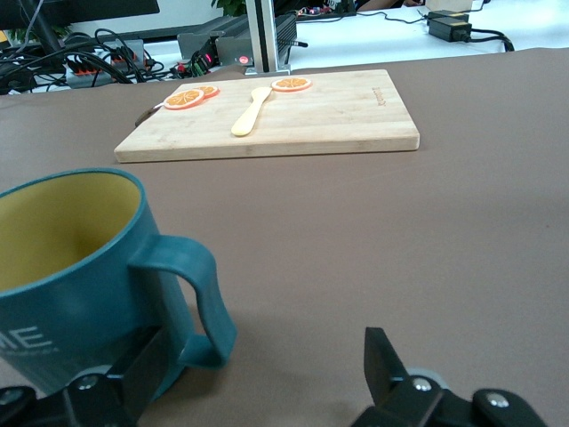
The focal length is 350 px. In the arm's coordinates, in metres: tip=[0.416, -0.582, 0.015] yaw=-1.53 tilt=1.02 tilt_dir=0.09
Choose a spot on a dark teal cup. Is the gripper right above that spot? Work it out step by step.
Dark teal cup: at (90, 270)
Where the gripper would land: (271, 374)
Offset right in the image ~ -0.052 m
Offset up in the image ~ -0.010 m (measured in the arm's xy plane; from this camera angle, the point appears above the landing spot)
Image right, in the arm's axes = (cos(yaw), sin(yaw)) = (cos(-1.53), sin(-1.53)) = (0.041, -0.999)
Image up, in the arm's axes = (-sin(yaw), cos(yaw)) = (0.999, 0.041)
Move = offset right * image right + offset up * image up = -0.052 * (0.041, -0.999) + (-0.010) * (0.999, 0.041) = (-0.012, 0.052) m
Goal = tip + move = (0.416, -0.582) + (-0.012, 0.052) = (0.404, -0.530) m
Length of the move = sqrt((-0.012)**2 + 0.052**2) = 0.053 m
Lined up (within 0.02 m)? 0.053 >= 0.02, so no
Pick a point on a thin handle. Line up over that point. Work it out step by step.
Thin handle: at (182, 257)
Where the gripper would land: (271, 374)
Offset right in the image ~ -0.026 m
Offset up in the image ~ 0.005 m
Image right, in the arm's axes = (cos(yaw), sin(yaw)) = (cos(-1.53), sin(-1.53)) = (0.041, -0.999)
Image up, in the arm's axes = (-sin(yaw), cos(yaw)) = (0.999, 0.041)
Move = offset right * image right + offset up * image up = -0.026 * (0.041, -0.999) + 0.005 * (0.999, 0.041) = (0.004, 0.026) m
Goal = tip + move = (0.416, -0.582) + (0.004, 0.026) = (0.420, -0.556) m
Length of the move = sqrt(0.004**2 + 0.026**2) = 0.026 m
Already lined up (within 0.02 m)? 0.026 >= 0.02, so no
